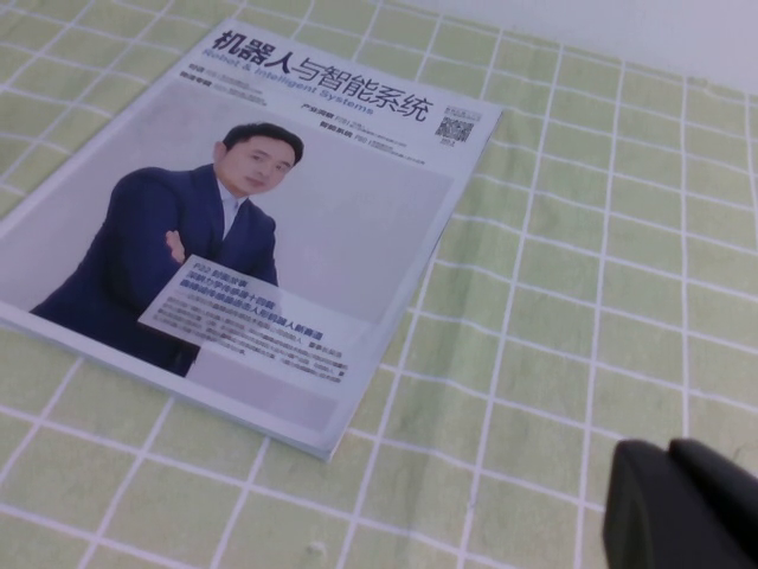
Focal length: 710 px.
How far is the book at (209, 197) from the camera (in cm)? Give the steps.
Actual size ~ 21.9 cm
Endpoints: (85, 145), (417, 285)
Size in the image = sqrt((417 - 85)**2 + (285 - 145)**2) = 360 px
Depth = focal length * actual size / size in the image = 710 * 21.9 / 360 = 43.2 cm
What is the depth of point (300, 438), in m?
0.329
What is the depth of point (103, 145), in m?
0.435
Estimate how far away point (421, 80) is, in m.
0.521
